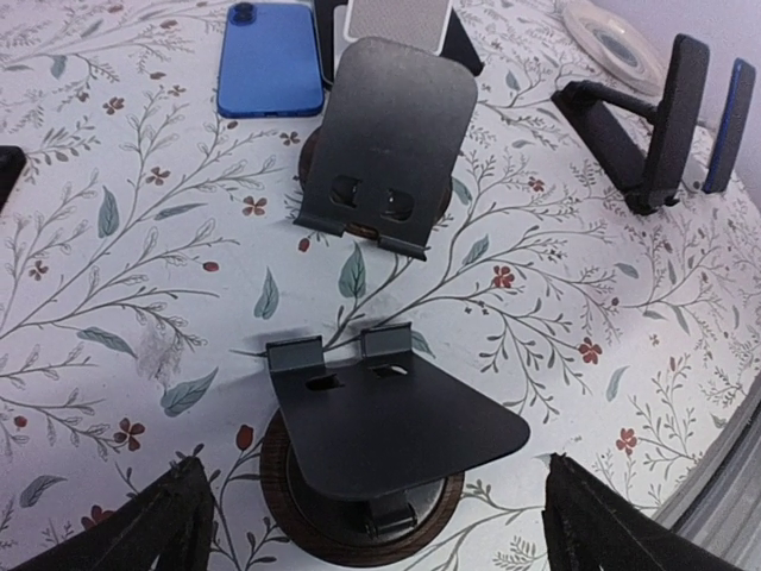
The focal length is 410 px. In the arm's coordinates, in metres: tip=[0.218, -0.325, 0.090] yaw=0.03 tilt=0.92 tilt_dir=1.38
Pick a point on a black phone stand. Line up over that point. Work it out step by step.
Black phone stand: pixel (384, 427)
Spot straight below the gripper: (378, 485)
Error right in the image: about 0.007 m
Error up in the image: about 0.017 m
Image right, in the arm's axes = (cos(yaw), sin(yaw)) = (cos(0.03), sin(0.03)) = (1.000, 0.030)
Image up, in the arm's axes = (-sin(yaw), cos(yaw)) = (-0.030, 1.000)
Move = error right * image right + error up * image up = 0.007 * (1.000, 0.030) + 0.017 * (-0.030, 1.000) = (0.006, 0.017) m
Goal = tip + move = (0.218, -0.325) + (0.006, 0.017) = (0.224, -0.308) m
Distance to move = sqrt(0.006^2 + 0.017^2) = 0.018 m
Lined up to begin with (within 0.02 m)? 0.018 < 0.02, so yes
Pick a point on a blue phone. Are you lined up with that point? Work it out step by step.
Blue phone: pixel (270, 77)
Spot straight below the gripper: (378, 485)
Error right in the image: about -0.055 m
Error up in the image: about 0.237 m
Image right, in the arm's axes = (cos(yaw), sin(yaw)) = (cos(0.03), sin(0.03)) = (1.000, 0.030)
Image up, in the arm's axes = (-sin(yaw), cos(yaw)) = (-0.030, 1.000)
Move = error right * image right + error up * image up = -0.055 * (1.000, 0.030) + 0.237 * (-0.030, 1.000) = (-0.062, 0.235) m
Goal = tip + move = (0.218, -0.325) + (-0.062, 0.235) = (0.156, -0.090) m
Distance to move = sqrt((-0.062)^2 + 0.235^2) = 0.243 m
Lined up (within 0.02 m)? 0.243 >= 0.02, so no
